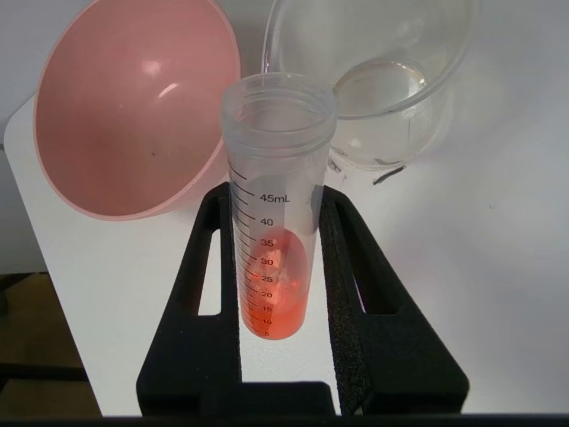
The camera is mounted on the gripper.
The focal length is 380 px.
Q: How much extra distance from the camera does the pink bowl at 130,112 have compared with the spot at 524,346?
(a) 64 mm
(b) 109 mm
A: a
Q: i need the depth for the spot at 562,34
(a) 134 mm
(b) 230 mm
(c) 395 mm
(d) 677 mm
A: b
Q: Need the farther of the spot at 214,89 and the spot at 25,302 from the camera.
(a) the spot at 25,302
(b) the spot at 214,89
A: a
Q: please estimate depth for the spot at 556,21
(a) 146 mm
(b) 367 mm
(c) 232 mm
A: c
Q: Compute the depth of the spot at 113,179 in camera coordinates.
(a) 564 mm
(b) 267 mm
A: b
